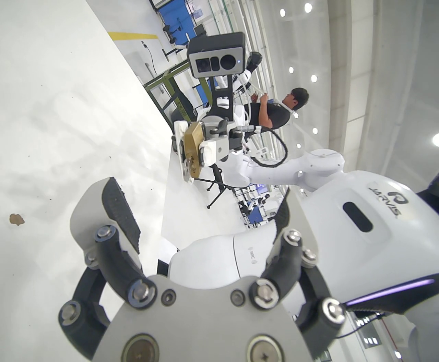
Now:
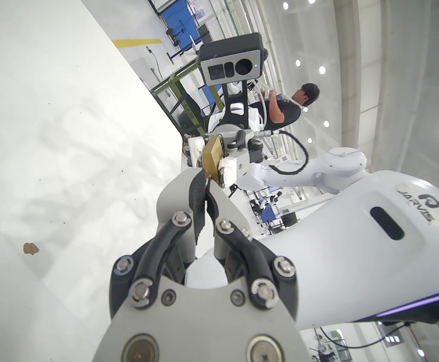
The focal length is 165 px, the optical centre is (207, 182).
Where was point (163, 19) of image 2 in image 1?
[161, 15]
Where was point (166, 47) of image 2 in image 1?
[162, 44]
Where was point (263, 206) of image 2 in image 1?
[251, 208]
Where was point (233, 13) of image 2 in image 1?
[231, 15]
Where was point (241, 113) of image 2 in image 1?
[227, 107]
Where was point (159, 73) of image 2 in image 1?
[153, 68]
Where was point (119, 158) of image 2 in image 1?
[108, 145]
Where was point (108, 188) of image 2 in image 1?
[95, 171]
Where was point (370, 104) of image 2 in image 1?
[357, 114]
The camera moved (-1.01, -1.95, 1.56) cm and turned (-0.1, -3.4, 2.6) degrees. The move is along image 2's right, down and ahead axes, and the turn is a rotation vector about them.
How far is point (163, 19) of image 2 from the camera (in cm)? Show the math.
In image 1: (161, 15)
Lens distortion: too large to triangulate
Depth ≈ 445.8 cm
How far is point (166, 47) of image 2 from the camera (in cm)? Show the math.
In image 1: (162, 44)
Lens distortion: too large to triangulate
Depth ≈ 401.8 cm
